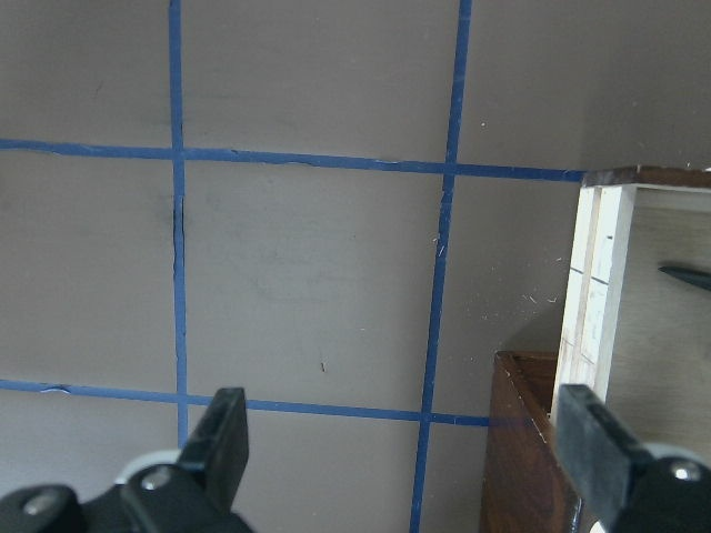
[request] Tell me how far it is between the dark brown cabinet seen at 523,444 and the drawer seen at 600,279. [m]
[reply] Approx. 0.146m.
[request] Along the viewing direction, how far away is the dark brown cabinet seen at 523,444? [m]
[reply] Approx. 0.380m.
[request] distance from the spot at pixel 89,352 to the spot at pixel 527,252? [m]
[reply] Approx. 0.423m.
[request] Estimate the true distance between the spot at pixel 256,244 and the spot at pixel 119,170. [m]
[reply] Approx. 0.137m.
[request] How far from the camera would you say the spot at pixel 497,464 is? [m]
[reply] Approx. 0.459m.
